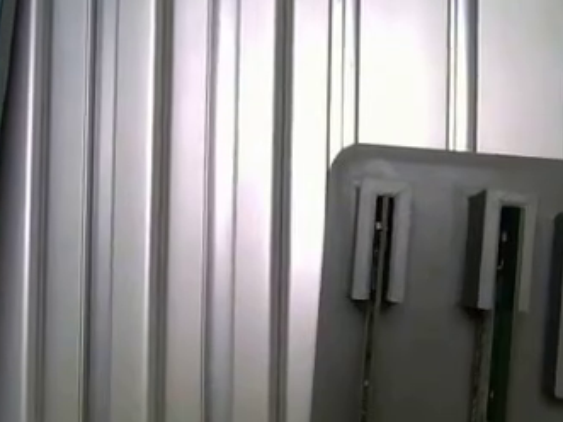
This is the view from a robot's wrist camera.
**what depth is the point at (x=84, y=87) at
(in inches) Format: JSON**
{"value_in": 9.2}

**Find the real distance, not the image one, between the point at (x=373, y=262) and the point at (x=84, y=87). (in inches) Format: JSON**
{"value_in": 4.6}

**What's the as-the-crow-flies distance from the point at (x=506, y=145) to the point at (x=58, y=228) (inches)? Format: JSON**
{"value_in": 6.0}

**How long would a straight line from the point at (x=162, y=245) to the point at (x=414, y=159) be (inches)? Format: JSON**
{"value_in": 3.5}

